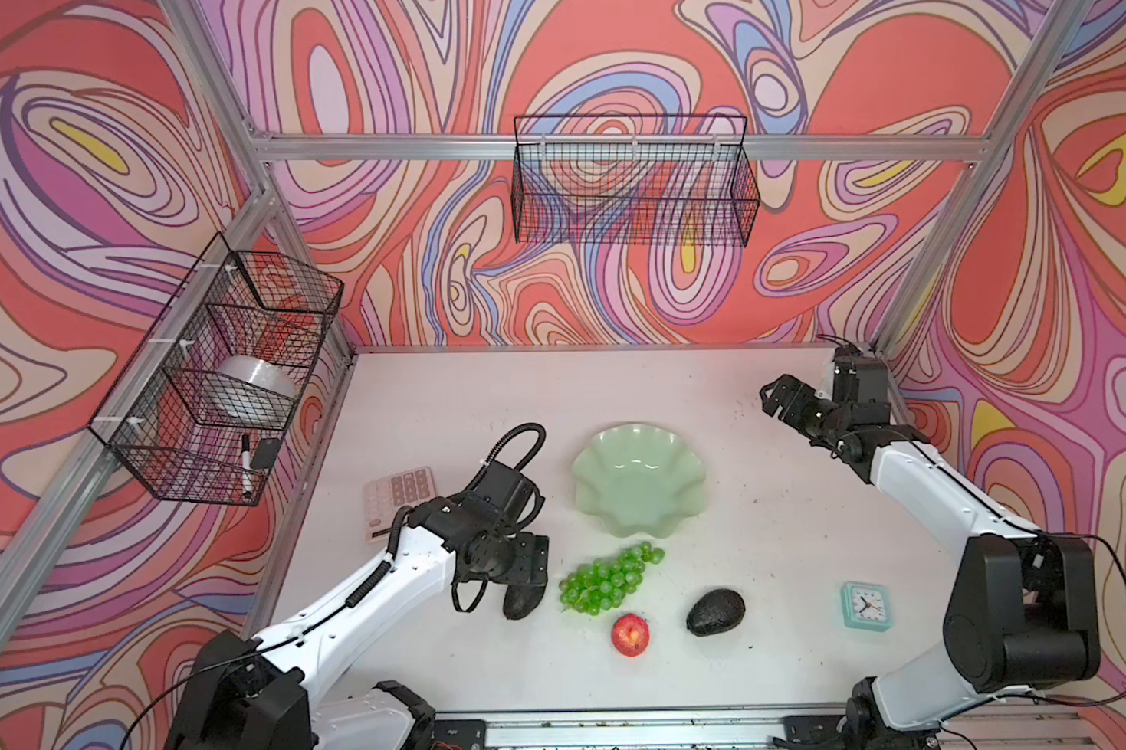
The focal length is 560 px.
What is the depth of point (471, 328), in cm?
123.2
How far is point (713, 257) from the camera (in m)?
1.12
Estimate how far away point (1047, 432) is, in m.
0.83
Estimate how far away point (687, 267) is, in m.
1.14
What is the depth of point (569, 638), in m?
0.85
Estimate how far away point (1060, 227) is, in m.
0.81
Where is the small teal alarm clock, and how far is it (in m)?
(866, 605), 0.858 m
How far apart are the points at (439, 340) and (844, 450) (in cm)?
89.2
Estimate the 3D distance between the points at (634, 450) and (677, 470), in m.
0.09
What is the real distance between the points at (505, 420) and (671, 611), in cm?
47.7
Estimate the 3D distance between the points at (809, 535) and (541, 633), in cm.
47.7
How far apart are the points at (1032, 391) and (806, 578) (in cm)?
44.3
